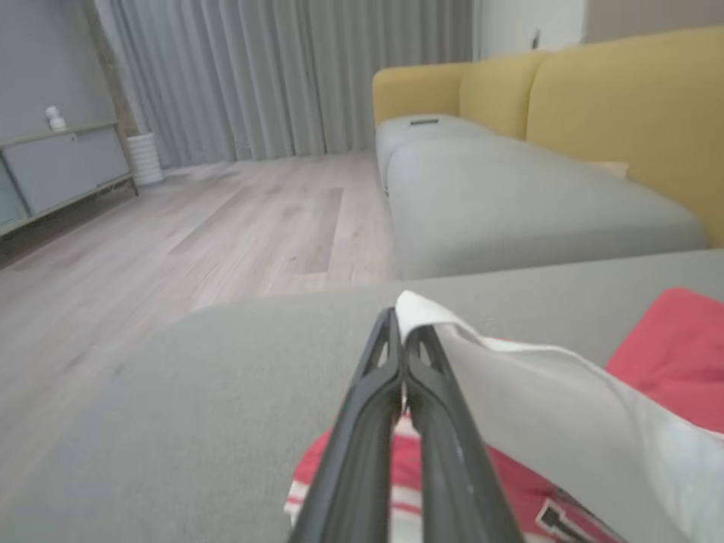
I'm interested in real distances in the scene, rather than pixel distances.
point (516, 215) to point (572, 132) straight line = 29 in
point (9, 223) camera distance = 70 in
point (124, 105)/point (37, 403) farther from lens = point (124, 105)
less depth (point (690, 43) vs point (572, 132)) = point (690, 43)
point (37, 403) distance from point (690, 43) = 67 in
depth to point (433, 130) = 69 in
viewer distance to point (516, 215) = 27 in
point (433, 130) ↔ point (124, 105) distance = 98 in
